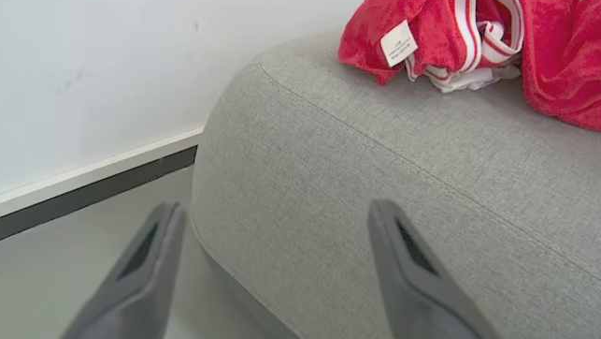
**How do the clothing near (x=507, y=28) and the seat near (x=507, y=226) compare, which is closer to the camera?**
the seat

**How do the spot at (x=373, y=79) and the spot at (x=233, y=276) compare, which is closer to the camera?**
the spot at (x=373, y=79)

**How do the spot at (x=27, y=173) and the spot at (x=279, y=4) compare, which is closer to the camera?**
the spot at (x=27, y=173)

**How do the spot at (x=194, y=317) and the spot at (x=2, y=47) compare, which is closer to the camera?**
the spot at (x=2, y=47)

**What distance separates the spot at (x=549, y=116) from the camera (m)?**
0.40 meters

**Give me the direct distance from the seat near (x=507, y=226) to the clothing near (x=507, y=28). (in m)**
0.17 meters

